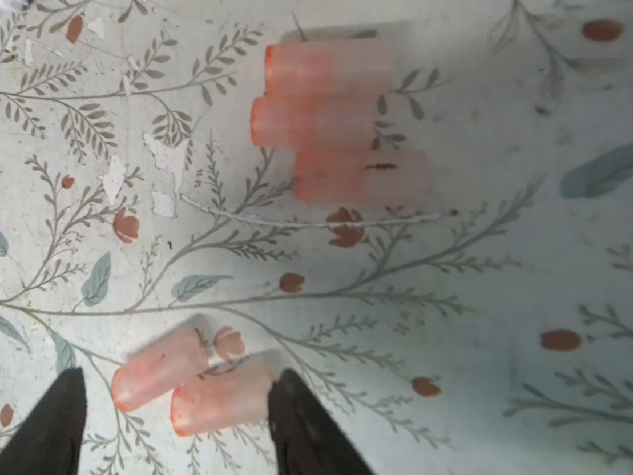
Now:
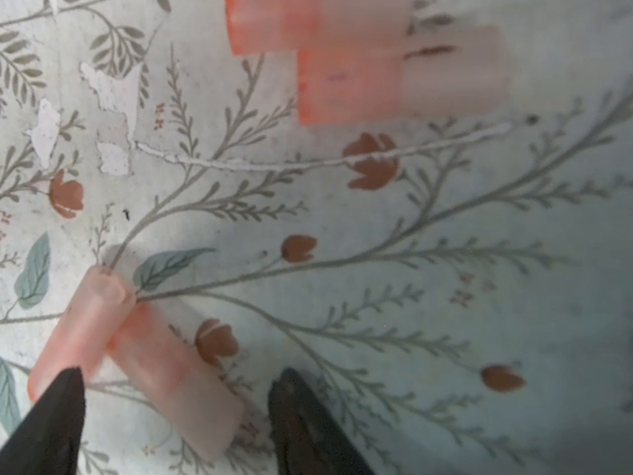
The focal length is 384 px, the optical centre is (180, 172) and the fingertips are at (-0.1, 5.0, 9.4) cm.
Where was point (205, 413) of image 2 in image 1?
[218, 399]
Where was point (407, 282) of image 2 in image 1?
[365, 314]
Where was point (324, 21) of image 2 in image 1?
[316, 135]
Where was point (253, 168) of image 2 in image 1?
[263, 223]
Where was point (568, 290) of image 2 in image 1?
[472, 330]
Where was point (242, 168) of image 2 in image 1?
[255, 222]
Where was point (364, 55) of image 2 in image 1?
[340, 162]
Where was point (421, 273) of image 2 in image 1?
[375, 308]
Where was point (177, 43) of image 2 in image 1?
[215, 128]
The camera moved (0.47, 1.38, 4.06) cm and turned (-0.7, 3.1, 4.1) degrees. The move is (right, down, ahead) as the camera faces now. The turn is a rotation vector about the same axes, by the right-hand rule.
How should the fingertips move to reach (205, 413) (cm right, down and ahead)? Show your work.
Match in image 1: (218, 399)
Lens distortion: small, but non-square pixels can throw off triangulation
Depth by eye: about 9.8 cm
Right of the camera: about 0.7 cm
Down from the camera: about 5.8 cm
Offset = (right, down, depth) - fingertips = (0.7, 5.8, 9.8) - (-0.1, 5.0, 9.4) = (0.8, 0.8, 0.4) cm
Between the fingers? yes
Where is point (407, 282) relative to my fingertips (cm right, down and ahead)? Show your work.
Match in image 1: (365, 314)
Lens distortion: small
Without the rotation = (365, 314) rotated by (0.7, -3.1, -4.1) degrees = (348, 293)
Disparity in x = 348 - 407 = -59 px
Pixels from centre = 348 - 180 = 168 px
Depth = (focal length * move right - pixels from centre * move ahead) / disparity = (384 * 0.47 - 168 * 4.06) / (-59) = (180.48 - 682.08) / (-59) = -501.6 / (-59) = 8.5 cm
Right of the camera: about 5.1 cm
Down from the camera: about 2.3 cm
Offset = (right, down, depth) - fingertips = (5.1, 2.3, 8.5) - (-0.1, 5.0, 9.4) = (5.2, -2.7, -0.9) cm
Between the fingers? no
